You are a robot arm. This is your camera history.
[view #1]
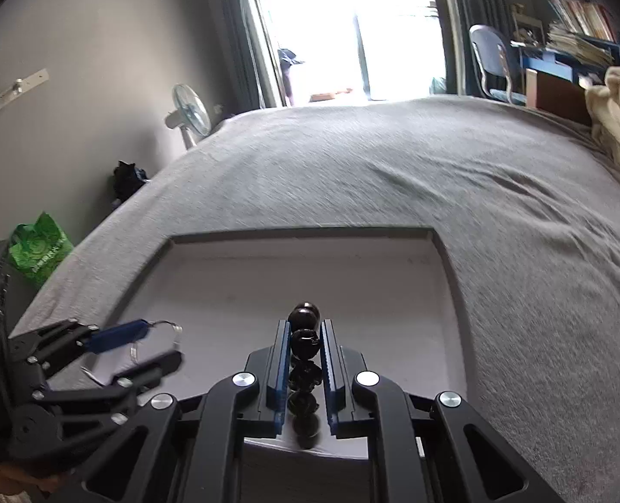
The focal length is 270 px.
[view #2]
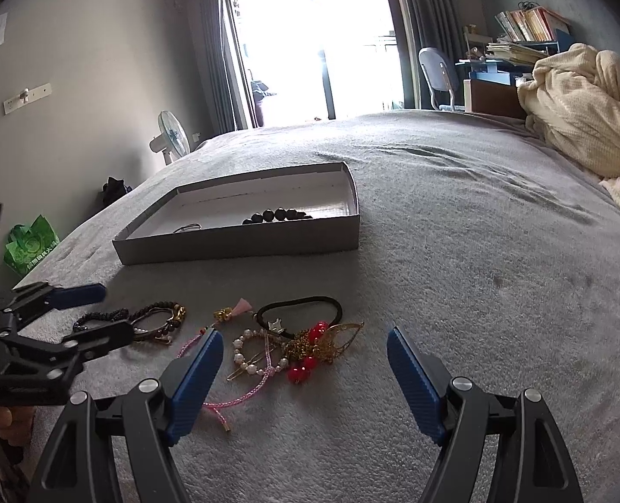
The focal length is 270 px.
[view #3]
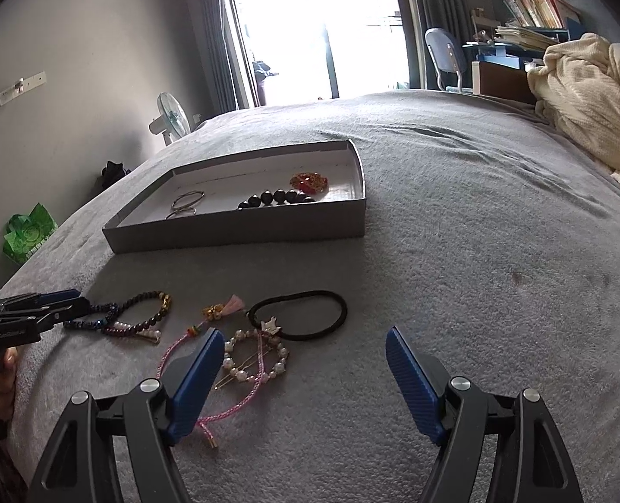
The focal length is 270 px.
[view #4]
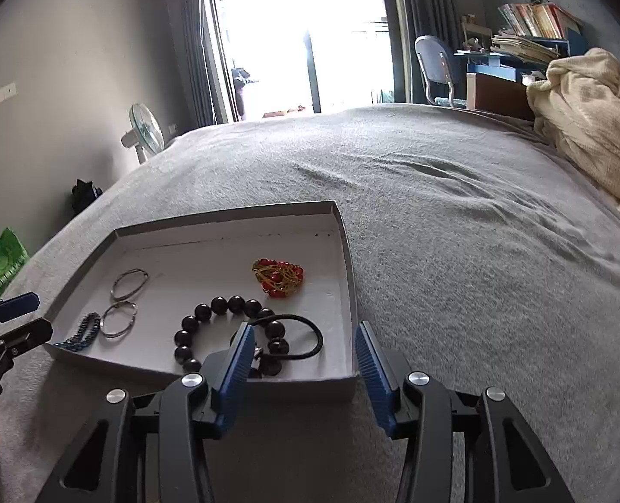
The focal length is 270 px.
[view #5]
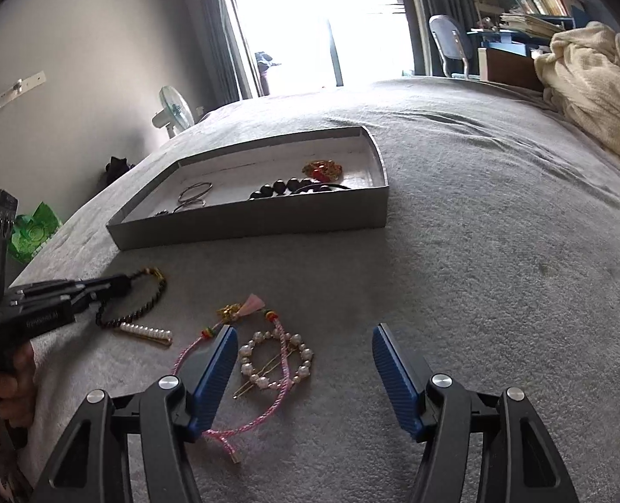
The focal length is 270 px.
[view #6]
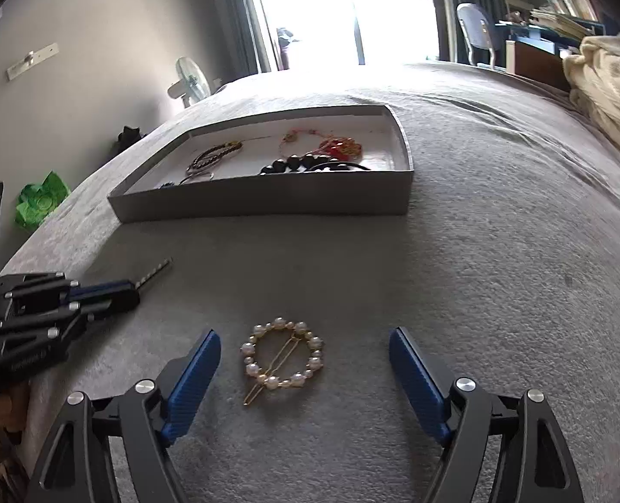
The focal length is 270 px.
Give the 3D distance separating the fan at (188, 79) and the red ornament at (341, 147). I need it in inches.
68.8in.

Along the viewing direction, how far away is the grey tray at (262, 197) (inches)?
7.5in.

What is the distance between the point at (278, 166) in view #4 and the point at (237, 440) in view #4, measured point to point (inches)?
17.3in.

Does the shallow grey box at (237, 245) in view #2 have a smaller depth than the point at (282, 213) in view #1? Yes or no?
Yes.

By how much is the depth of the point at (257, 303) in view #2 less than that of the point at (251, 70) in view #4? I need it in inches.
85.7in.

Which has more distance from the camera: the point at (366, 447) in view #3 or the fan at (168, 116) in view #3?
The fan at (168, 116) in view #3.

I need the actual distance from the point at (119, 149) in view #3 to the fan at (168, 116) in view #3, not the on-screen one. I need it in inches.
16.3in.

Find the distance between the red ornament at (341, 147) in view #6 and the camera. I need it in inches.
10.1in.

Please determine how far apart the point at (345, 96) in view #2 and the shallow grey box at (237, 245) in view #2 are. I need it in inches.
107.7in.

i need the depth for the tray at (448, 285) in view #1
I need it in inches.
7.3in.

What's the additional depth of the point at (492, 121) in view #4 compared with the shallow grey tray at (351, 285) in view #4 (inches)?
20.5in.

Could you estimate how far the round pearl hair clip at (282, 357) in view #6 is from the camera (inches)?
4.7in.

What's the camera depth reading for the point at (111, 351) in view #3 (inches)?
5.7in.

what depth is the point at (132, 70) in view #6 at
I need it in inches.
45.2in.

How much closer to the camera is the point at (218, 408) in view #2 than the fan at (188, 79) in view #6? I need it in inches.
49.0in.

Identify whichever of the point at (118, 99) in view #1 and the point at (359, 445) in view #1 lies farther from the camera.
The point at (118, 99) in view #1.

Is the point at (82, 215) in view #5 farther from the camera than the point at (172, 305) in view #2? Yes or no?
Yes.

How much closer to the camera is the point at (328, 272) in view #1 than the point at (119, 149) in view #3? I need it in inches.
43.2in.

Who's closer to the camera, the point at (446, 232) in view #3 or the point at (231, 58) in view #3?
The point at (446, 232) in view #3.

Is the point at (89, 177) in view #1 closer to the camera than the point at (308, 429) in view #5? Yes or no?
No.

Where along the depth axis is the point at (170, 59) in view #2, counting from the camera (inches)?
66.6in.

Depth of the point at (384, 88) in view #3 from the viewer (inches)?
87.8in.

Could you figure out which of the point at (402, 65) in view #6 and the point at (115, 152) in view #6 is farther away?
The point at (115, 152) in view #6.

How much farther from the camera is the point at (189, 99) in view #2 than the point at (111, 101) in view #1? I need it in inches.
39.6in.

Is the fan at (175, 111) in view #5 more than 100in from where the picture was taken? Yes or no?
No.

